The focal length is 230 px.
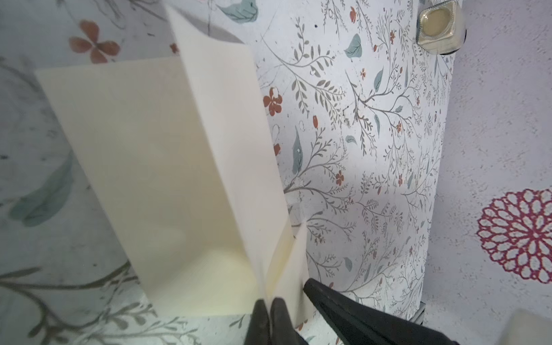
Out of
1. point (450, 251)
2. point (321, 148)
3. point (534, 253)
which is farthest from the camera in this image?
point (450, 251)

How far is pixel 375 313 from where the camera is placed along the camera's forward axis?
0.13m

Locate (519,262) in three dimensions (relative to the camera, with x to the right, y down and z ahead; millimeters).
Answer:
(501, 175, 477)

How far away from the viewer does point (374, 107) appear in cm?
26.2

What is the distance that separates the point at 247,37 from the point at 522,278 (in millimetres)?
678

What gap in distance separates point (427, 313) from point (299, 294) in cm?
60.0

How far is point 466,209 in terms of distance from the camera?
0.54m

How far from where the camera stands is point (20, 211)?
0.238 ft

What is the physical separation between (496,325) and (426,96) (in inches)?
19.04

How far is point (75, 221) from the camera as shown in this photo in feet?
0.27

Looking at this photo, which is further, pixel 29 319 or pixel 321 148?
pixel 321 148

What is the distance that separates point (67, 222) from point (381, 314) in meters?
0.16

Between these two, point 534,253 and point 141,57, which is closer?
point 141,57

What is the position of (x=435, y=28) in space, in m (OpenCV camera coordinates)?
(0.218, -0.183, 0.325)

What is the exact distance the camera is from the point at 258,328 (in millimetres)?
75

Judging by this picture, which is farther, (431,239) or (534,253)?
(431,239)

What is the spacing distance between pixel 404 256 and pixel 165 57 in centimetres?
45.0

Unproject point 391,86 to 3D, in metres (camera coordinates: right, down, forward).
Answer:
(0.143, -0.100, 0.291)

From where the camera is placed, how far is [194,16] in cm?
11.0

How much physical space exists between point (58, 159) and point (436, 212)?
696 mm

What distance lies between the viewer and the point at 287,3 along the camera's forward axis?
0.503 feet

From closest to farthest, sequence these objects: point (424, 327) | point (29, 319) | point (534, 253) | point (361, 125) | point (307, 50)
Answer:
point (29, 319)
point (424, 327)
point (307, 50)
point (361, 125)
point (534, 253)

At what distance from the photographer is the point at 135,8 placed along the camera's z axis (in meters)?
0.09
